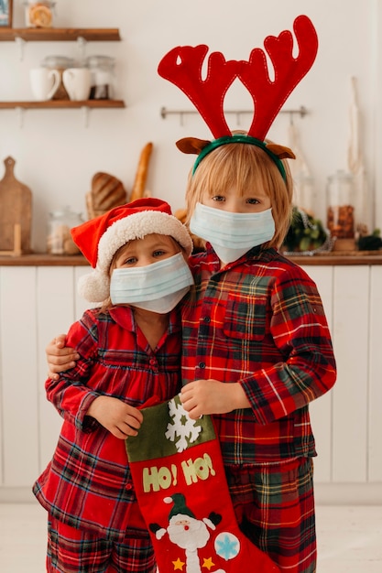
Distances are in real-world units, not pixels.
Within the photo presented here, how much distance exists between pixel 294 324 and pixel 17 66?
213 centimetres

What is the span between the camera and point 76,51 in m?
2.85

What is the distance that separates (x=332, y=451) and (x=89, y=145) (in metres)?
1.56

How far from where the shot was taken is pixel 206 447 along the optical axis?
48.3 inches

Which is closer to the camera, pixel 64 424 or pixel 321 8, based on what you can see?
pixel 64 424

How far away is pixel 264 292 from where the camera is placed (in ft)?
4.01

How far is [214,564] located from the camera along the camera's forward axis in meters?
1.23

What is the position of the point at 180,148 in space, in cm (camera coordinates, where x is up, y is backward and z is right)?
(27, -133, -2)

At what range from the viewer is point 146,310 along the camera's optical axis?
1.34m

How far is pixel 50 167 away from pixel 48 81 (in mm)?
361

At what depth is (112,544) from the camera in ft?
4.38

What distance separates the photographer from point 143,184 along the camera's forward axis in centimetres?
281

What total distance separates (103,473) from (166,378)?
211 millimetres

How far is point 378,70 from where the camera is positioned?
2.77m

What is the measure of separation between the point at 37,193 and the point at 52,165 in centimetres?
14

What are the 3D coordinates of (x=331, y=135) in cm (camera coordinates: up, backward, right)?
(62, -284, 58)

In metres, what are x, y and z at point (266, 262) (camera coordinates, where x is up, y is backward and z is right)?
(0.04, -1.27, 0.14)

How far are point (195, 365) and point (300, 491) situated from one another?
0.30 m

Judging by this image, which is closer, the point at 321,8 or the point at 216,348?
the point at 216,348

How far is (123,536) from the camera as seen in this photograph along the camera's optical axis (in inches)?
50.4

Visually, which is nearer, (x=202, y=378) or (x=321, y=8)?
(x=202, y=378)
